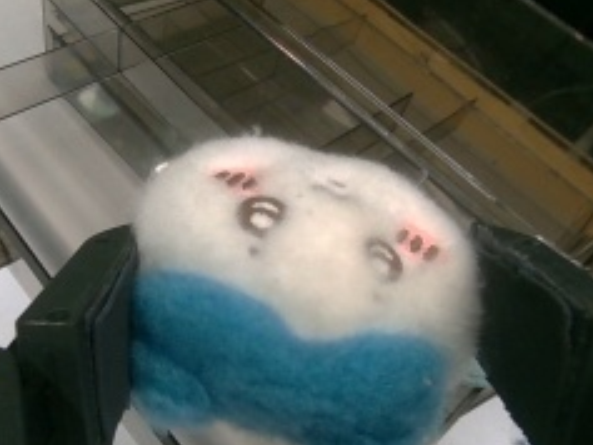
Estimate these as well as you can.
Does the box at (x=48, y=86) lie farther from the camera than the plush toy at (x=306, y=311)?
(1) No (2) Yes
2
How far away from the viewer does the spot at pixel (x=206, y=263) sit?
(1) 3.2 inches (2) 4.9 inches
1
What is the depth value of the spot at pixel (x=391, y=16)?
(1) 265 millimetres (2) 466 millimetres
1
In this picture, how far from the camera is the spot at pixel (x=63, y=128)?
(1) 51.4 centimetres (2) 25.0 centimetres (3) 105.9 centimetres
2
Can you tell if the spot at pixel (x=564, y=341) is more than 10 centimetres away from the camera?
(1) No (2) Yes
1
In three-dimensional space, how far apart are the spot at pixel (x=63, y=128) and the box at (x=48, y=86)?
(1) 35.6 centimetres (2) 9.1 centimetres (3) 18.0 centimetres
2
